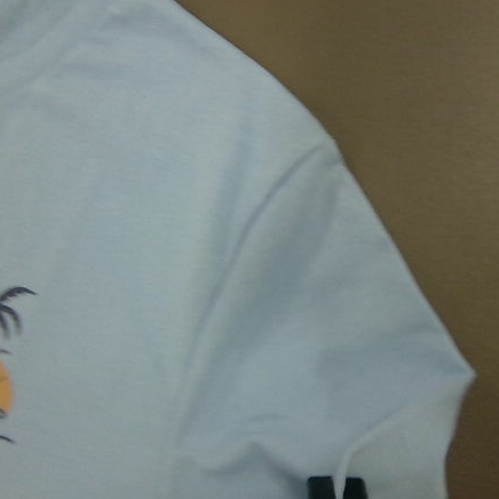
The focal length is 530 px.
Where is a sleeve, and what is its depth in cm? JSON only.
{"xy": [329, 370], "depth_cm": 21.7}
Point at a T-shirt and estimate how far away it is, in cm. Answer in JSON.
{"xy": [176, 309], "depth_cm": 24.3}
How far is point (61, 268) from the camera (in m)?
0.26
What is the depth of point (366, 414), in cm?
19.9
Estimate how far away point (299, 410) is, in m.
0.21
